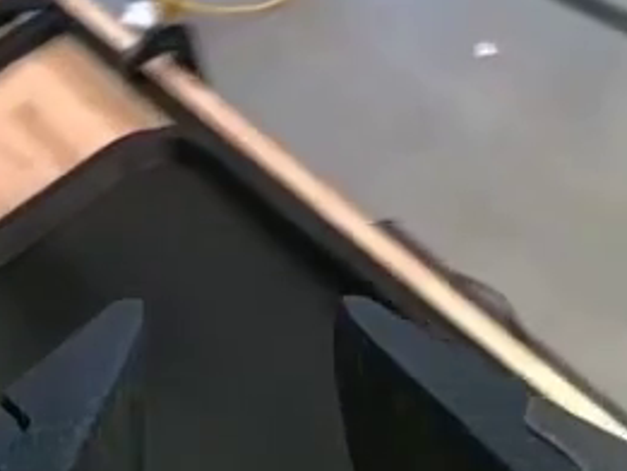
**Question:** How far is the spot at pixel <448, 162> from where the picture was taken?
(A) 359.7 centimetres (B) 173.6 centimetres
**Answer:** B

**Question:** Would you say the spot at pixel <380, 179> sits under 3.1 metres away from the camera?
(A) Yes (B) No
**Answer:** A

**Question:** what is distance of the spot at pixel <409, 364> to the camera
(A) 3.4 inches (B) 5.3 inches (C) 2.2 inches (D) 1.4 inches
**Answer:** A

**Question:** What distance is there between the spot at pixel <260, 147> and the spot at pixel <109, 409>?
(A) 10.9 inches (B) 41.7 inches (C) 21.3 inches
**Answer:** C

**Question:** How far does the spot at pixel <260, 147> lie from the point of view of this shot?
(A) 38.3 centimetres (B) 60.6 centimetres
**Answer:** B

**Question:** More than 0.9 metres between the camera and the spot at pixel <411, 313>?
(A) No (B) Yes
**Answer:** A

